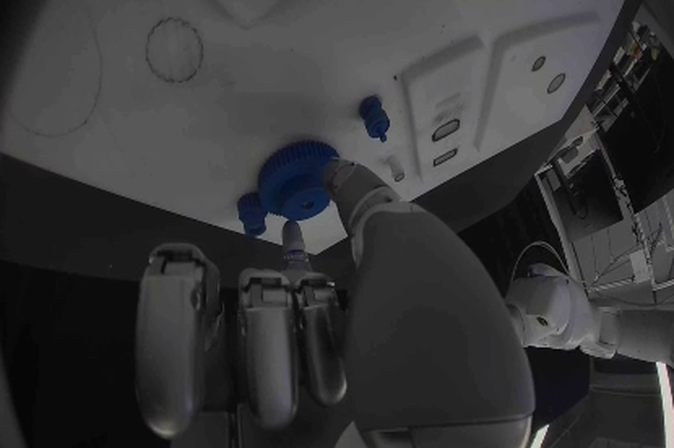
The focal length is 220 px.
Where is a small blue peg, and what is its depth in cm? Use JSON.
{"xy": [372, 114], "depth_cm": 11.2}
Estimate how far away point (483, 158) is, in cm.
22.4
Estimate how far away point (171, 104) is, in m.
0.069
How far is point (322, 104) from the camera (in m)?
0.108
